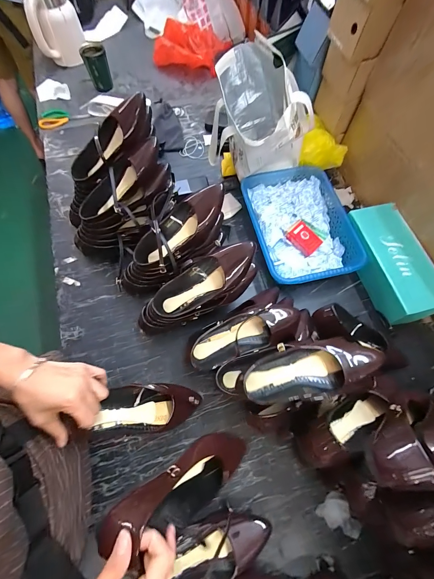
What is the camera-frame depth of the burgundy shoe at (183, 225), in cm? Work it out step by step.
Opposite edges: (221, 184), (140, 265)
Real size across the line of sight ≈ 24.4 cm
Size in the image = sqrt((221 - 140)^2 + (265 - 184)^2) = 115 px
Focal length ≈ 270 px
Depth = focal length * real size / size in the image = 270 * 24.4 / 115 = 57.3 cm
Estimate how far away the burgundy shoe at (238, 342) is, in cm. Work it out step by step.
Opposite edges: (189, 356), (300, 314)
Real size across the line of sight ≈ 23.8 cm
Size in the image = sqrt((300 - 189)^2 + (356 - 314)^2) = 119 px
Depth = focal length * real size / size in the image = 270 * 23.8 / 119 = 54.0 cm
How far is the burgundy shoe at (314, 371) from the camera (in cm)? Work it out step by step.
Opposite edges: (243, 384), (386, 358)
Real size across the line of sight ≈ 24.9 cm
Size in the image = sqrt((386 - 243)^2 + (384 - 358)^2) = 145 px
Depth = focal length * real size / size in the image = 270 * 24.9 / 145 = 46.4 cm
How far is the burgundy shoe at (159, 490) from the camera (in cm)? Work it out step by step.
Opposite edges: (229, 432), (105, 560)
Real size across the line of sight ≈ 23.5 cm
Size in the image = sqrt((229 - 105)^2 + (560 - 432)^2) = 178 px
Depth = focal length * real size / size in the image = 270 * 23.5 / 178 = 35.6 cm
